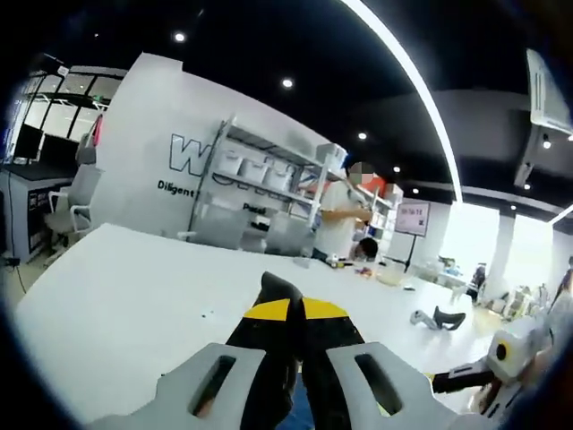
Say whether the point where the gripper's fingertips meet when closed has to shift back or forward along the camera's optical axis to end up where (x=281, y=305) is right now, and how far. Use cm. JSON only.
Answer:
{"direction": "back", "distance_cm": 2.5}

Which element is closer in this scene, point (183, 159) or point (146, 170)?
point (146, 170)

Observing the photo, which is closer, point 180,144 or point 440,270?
point 180,144

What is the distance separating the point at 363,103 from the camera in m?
2.48

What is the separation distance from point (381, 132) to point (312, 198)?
1.91 metres

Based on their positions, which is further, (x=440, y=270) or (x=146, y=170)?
(x=440, y=270)

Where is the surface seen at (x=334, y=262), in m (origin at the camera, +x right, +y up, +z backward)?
(0.294, -0.328, -1.246)

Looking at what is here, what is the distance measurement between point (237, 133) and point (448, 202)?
5764 millimetres

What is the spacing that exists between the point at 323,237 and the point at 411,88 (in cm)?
238.2

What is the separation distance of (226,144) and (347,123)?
2171mm

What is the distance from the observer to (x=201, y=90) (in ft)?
6.87

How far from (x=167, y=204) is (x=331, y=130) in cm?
317.6

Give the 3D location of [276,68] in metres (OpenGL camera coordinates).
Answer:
(-0.210, 2.034, -2.074)

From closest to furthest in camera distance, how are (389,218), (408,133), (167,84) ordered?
(167,84)
(408,133)
(389,218)

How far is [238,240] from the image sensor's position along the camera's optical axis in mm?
1901

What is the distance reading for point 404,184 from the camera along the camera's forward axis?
5006mm

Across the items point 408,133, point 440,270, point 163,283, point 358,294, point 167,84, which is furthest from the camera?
point 408,133

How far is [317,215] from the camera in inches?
136.81

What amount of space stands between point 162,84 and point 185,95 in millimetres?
422

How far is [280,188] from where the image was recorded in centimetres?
242.4

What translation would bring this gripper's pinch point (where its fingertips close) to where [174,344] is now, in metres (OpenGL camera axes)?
(-0.216, -0.192, -0.118)

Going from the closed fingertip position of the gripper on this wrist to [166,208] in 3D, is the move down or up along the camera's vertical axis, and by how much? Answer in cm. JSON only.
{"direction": "up", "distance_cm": 13.5}

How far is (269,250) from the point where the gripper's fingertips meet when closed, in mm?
2136

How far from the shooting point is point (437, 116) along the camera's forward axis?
1.52 meters

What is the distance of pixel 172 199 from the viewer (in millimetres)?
2158

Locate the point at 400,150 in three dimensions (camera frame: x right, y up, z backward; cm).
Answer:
(239.6, 141.4, -350.1)

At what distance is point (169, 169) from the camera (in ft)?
6.80
